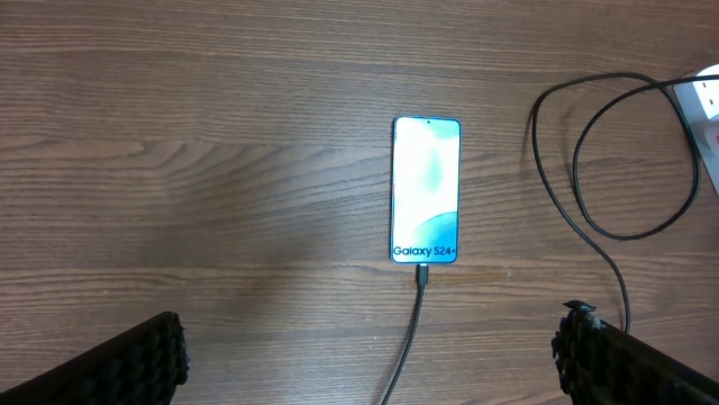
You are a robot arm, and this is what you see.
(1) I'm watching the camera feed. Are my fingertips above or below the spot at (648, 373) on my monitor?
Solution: Above.
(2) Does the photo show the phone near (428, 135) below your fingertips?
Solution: No.
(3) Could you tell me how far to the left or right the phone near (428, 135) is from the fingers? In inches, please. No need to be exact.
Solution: Right by 3 inches.
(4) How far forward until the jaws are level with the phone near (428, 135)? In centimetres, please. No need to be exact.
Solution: 32 centimetres.
